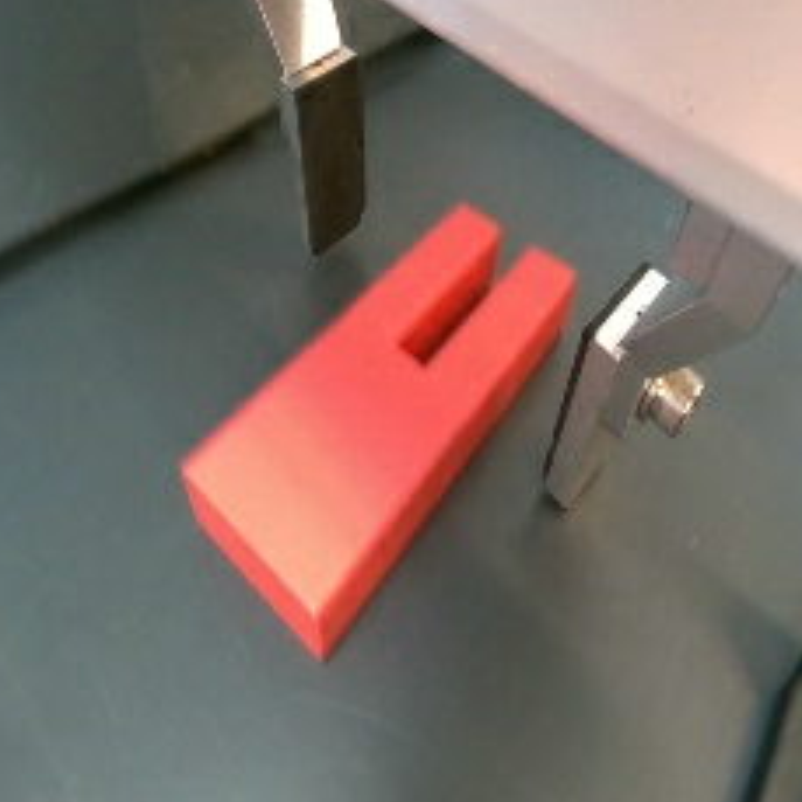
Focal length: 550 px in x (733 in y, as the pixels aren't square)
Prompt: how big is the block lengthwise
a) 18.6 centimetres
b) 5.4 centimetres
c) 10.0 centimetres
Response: c)

